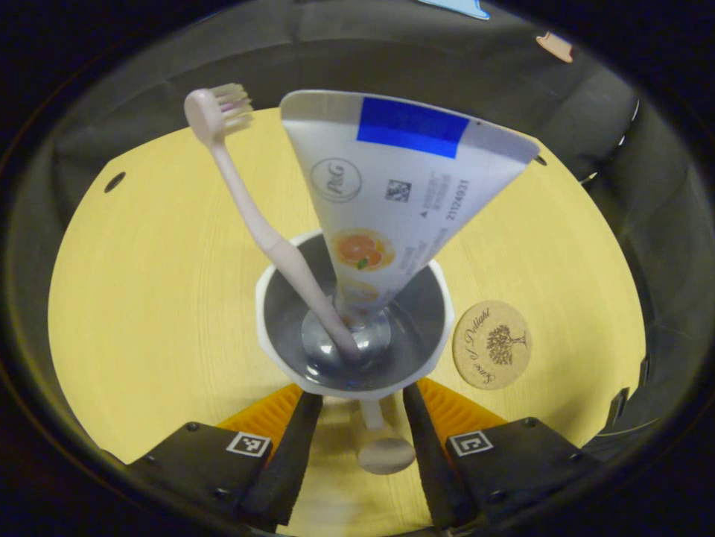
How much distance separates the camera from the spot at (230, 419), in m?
The camera is 0.078 meters from the spot at (230, 419).
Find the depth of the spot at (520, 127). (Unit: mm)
431 millimeters, roughly.
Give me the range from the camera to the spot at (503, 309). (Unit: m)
0.192 meters, roughly.
